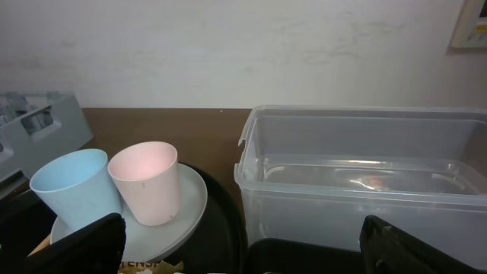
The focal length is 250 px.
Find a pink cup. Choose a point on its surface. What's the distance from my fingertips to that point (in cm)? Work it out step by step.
Where the fingertips would meet: at (240, 227), depth: about 9.5 cm
Pink cup: at (142, 166), depth: about 28.7 cm
Ahead = object depth - fingertip depth = 28.7 - 9.5 = 19.2 cm
Right of the fingertips: about -11.5 cm
Down from the fingertips: about 0.0 cm
Distance = sqrt(ahead^2 + right^2 + down^2) = sqrt(19.2^2 + (-11.5)^2 + 0.0^2) = 22.4 cm
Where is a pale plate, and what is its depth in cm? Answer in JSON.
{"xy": [153, 242], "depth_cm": 28.6}
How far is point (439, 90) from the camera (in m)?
0.551
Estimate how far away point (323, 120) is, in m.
0.363
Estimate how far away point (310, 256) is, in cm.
22.8
